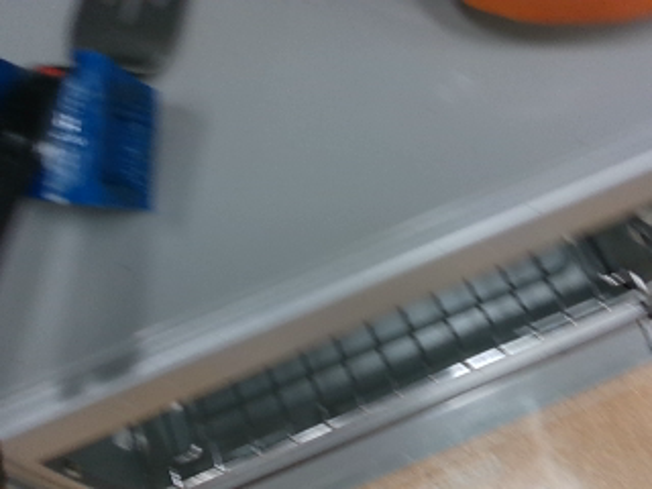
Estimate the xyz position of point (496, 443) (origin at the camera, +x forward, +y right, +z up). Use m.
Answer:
(0.352, 0.090, -0.112)

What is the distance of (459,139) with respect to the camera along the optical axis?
0.209m

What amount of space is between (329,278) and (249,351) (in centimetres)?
3.5

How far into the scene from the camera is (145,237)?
0.208 metres

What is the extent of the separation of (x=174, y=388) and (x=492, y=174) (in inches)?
4.90

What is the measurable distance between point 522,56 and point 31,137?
15.8cm

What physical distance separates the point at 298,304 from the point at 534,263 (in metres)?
0.215

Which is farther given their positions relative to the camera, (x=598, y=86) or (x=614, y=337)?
(x=614, y=337)

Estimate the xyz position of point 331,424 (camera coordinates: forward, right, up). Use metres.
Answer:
(0.336, -0.003, -0.098)

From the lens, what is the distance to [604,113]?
8.18 inches

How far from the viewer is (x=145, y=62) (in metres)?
0.225

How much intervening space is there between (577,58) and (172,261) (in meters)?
0.153

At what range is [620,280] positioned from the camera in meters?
0.354

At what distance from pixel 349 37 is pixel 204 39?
0.176 feet

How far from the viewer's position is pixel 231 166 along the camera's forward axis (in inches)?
8.42

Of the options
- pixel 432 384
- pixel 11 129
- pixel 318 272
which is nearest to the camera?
pixel 11 129

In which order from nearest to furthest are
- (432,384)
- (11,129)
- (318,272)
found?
(11,129), (318,272), (432,384)

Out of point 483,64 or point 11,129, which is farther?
point 483,64

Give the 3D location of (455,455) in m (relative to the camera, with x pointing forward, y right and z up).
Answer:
(0.351, 0.067, -0.119)

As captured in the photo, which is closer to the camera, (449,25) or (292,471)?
(449,25)

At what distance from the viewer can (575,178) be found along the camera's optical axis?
0.204m

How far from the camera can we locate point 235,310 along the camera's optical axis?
0.652ft

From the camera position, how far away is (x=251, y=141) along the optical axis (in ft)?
0.709
